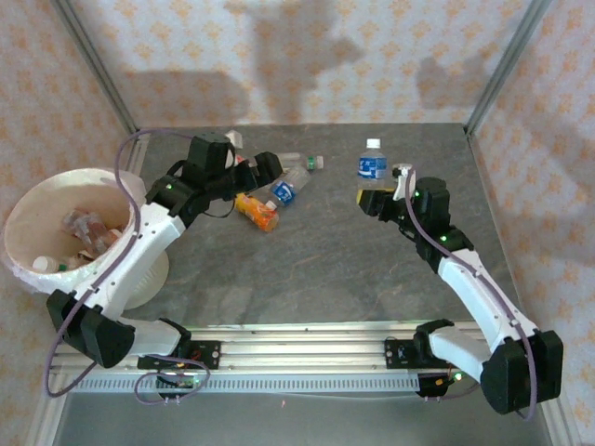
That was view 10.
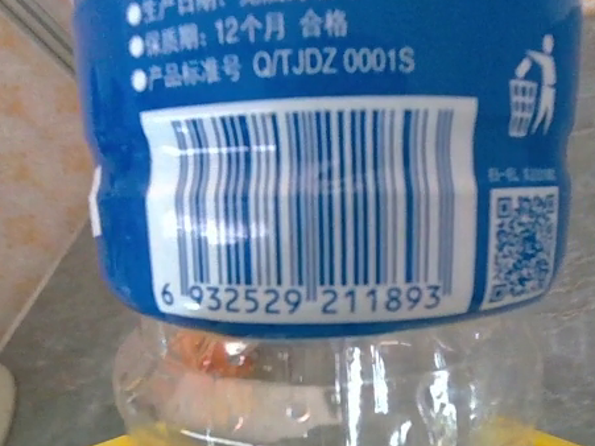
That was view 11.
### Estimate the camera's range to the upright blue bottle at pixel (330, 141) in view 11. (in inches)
2.4 inches.

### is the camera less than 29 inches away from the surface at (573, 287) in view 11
Yes.

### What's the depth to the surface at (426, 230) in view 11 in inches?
2.5 inches.

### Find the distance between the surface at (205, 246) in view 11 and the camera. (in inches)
2.6 inches.

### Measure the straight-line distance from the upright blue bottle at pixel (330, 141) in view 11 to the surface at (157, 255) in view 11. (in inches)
1.1 inches.

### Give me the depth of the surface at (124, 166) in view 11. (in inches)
2.8 inches.

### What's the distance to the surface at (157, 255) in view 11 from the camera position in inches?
2.7 inches.

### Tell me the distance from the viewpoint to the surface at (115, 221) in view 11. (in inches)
2.9 inches.

